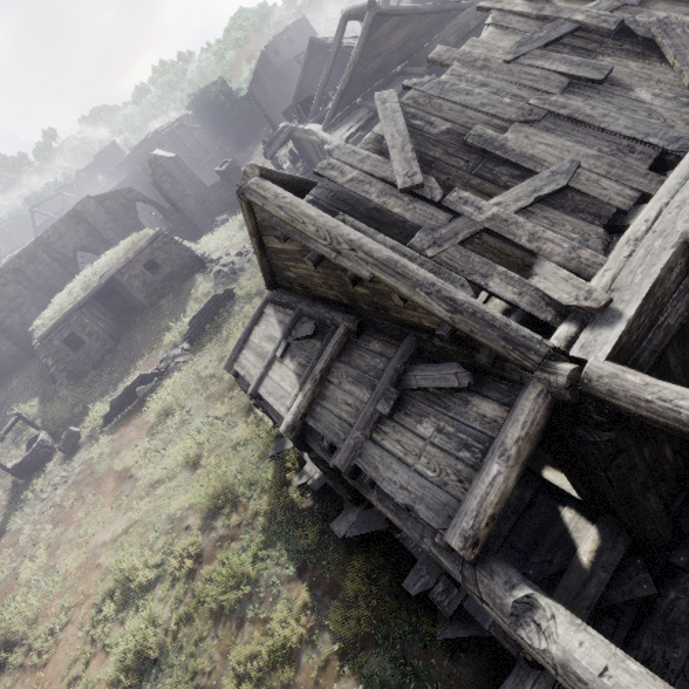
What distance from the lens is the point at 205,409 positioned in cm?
1608

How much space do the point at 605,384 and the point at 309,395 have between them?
4960 millimetres

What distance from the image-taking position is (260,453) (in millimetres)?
12847

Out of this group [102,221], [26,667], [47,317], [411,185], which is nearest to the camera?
[411,185]

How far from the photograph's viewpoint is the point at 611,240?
5.77 metres

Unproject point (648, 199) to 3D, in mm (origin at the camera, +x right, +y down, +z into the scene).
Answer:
(4203, -2021, 6157)

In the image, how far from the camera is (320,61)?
30322 millimetres

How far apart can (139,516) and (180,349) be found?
306 inches

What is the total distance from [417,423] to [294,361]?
13.0 ft

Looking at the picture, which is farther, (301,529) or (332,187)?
(301,529)

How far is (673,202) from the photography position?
559 centimetres

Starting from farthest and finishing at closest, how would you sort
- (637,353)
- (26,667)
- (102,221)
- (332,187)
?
(102,221) > (26,667) > (332,187) > (637,353)

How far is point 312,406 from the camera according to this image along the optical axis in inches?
326

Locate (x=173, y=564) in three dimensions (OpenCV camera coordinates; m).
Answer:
(-4.34, 5.55, 11.19)

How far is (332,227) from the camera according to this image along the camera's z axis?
21.0ft

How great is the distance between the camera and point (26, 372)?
82.8 ft

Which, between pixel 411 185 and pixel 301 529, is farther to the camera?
pixel 301 529

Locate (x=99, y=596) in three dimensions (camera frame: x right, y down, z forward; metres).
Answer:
(-6.49, 6.63, 11.65)

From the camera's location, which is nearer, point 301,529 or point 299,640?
point 299,640

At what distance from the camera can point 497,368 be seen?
5.63 metres

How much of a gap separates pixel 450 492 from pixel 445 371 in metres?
1.59

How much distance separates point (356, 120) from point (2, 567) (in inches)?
844

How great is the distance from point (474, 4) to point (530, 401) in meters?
21.1
